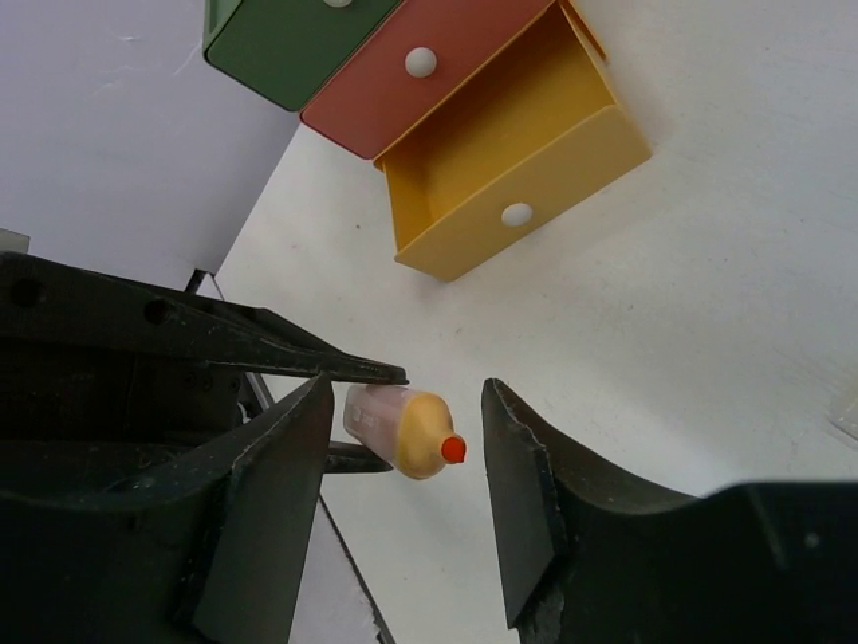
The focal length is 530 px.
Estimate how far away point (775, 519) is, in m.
0.03
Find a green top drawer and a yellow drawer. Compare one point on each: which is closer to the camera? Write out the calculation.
Green top drawer: pixel (282, 47), depth ≈ 33.3 cm
Yellow drawer: pixel (534, 134), depth ≈ 41.5 cm
Comparison: 33.3 < 41.5
Closer: green top drawer
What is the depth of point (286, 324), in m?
0.21
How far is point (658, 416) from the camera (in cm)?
30.1
